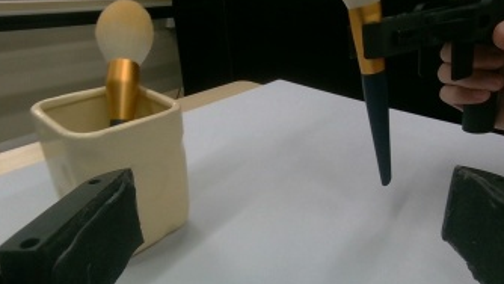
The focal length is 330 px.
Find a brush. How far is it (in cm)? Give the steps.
Position in the image: (122, 26)
Endpoints: (119, 1), (136, 100)
Size in pixels = sqrt((136 - 119)^2 + (100 - 1)^2) = 100 px
True size ≈ 7.3 cm
Distance from the camera = focal length * true size / size in pixels = 330 * 7.3 / 100 = 24.1 cm
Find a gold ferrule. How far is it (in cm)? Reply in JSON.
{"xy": [122, 68], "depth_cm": 24.4}
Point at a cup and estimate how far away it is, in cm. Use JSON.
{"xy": [89, 148], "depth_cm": 19.2}
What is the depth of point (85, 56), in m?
1.429
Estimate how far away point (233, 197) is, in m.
0.324
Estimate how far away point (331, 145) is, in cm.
42.9
